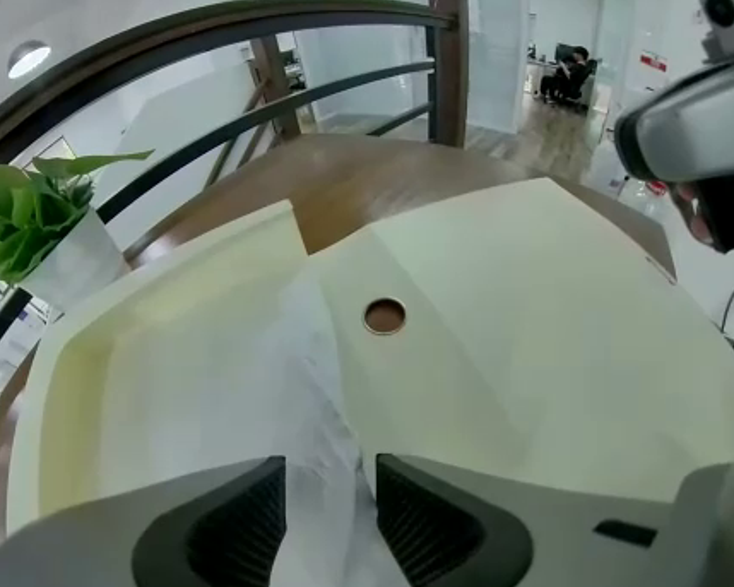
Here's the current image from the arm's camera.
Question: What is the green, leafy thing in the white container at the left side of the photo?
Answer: It is a potted plant.

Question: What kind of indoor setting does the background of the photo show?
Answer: It shows an office-like space with white walls and a wood-look floor.

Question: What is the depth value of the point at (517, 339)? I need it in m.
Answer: 0.145

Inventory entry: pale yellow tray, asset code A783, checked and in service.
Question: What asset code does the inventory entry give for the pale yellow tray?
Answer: The asset code given is A783.

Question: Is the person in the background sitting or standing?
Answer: Sitting

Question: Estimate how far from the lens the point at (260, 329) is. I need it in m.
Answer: 0.165

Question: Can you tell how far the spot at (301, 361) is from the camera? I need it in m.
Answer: 0.147

